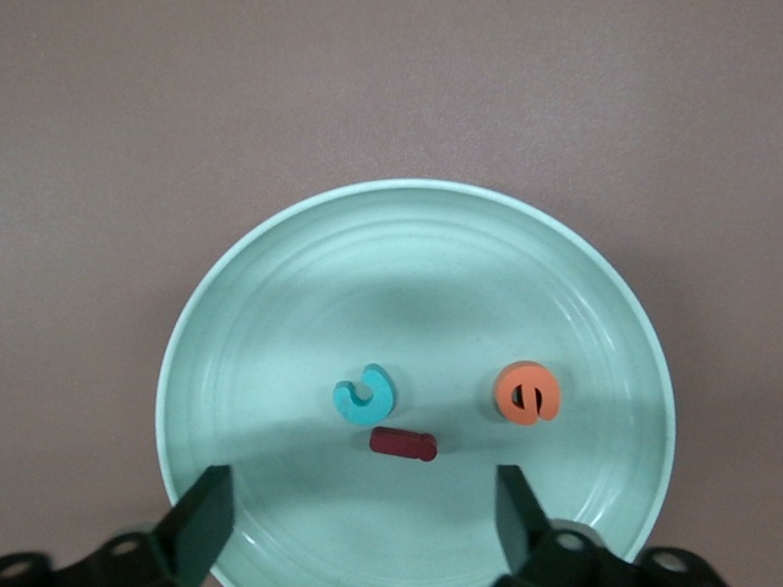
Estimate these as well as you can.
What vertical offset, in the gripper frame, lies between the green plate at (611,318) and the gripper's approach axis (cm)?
up 5.3 centimetres
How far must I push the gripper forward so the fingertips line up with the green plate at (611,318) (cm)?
roughly 1.8 centimetres
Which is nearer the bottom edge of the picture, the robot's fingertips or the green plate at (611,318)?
the robot's fingertips
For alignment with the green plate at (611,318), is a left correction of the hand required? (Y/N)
N
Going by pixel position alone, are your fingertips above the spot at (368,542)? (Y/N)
Y
